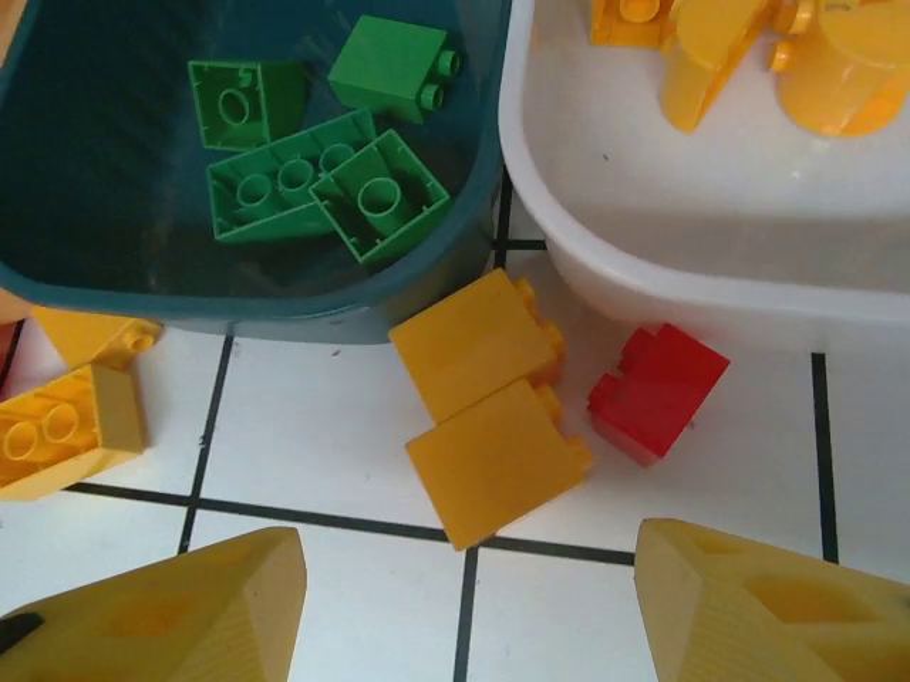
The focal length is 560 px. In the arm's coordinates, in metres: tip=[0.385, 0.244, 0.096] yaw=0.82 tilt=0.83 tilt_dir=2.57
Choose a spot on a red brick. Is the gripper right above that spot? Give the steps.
Red brick: pixel (657, 391)
Where the gripper would land: (518, 551)
Error right in the picture ≈ 0.041 m
Error up in the picture ≈ 0.040 m
Picture right, in the arm's axes = (cos(yaw), sin(yaw)) = (cos(0.82), sin(0.82)) = (0.682, 0.731)
Picture up, in the arm's axes = (-sin(yaw), cos(yaw)) = (-0.731, 0.682)
Move = error right · picture right + error up · picture up = 0.041 · (0.682, 0.731) + 0.040 · (-0.731, 0.682) = (-0.001, 0.057) m
Goal = tip + move = (0.385, 0.244) + (-0.001, 0.057) = (0.384, 0.301) m
Distance to move = √((-0.001)² + 0.057²) = 0.057 m
Lined up (within 0.02 m)? 0.057 ≥ 0.02, so no
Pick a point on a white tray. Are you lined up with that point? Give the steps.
White tray: pixel (683, 213)
Where the gripper would land: (518, 551)
Error right in the picture ≈ 0.061 m
Error up in the picture ≈ 0.105 m
Picture right, in the arm's axes = (cos(yaw), sin(yaw)) = (cos(0.82), sin(0.82)) = (0.682, 0.731)
Picture up, in the arm's axes = (-sin(yaw), cos(yaw)) = (-0.731, 0.682)
Move = error right · picture right + error up · picture up = 0.061 · (0.682, 0.731) + 0.105 · (-0.731, 0.682) = (-0.035, 0.116) m
Goal = tip + move = (0.385, 0.244) + (-0.035, 0.116) = (0.350, 0.360) m
Distance to move = √((-0.035)² + 0.116²) = 0.121 m
Lined up (within 0.02 m)? 0.121 ≥ 0.02, so no
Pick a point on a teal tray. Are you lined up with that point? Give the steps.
Teal tray: pixel (86, 157)
Where the gripper would land: (518, 551)
Error right in the picture ≈ -0.147 m
Error up in the picture ≈ 0.137 m
Picture right, in the arm's axes = (cos(yaw), sin(yaw)) = (cos(0.82), sin(0.82)) = (0.682, 0.731)
Picture up, in the arm's axes = (-sin(yaw), cos(yaw)) = (-0.731, 0.682)
Move = error right · picture right + error up · picture up = -0.147 · (0.682, 0.731) + 0.137 · (-0.731, 0.682) = (-0.200, -0.014) m
Goal = tip + move = (0.385, 0.244) + (-0.200, -0.014) = (0.185, 0.230) m
Distance to move = √((-0.200)² + (-0.014)²) = 0.200 m
Lined up (within 0.02 m)? 0.200 ≥ 0.02, so no
